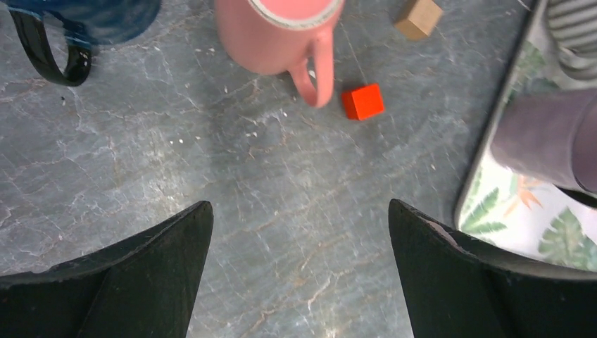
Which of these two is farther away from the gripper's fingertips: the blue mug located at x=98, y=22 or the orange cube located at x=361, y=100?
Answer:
the blue mug
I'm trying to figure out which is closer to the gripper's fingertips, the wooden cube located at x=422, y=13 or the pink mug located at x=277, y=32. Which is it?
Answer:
the pink mug
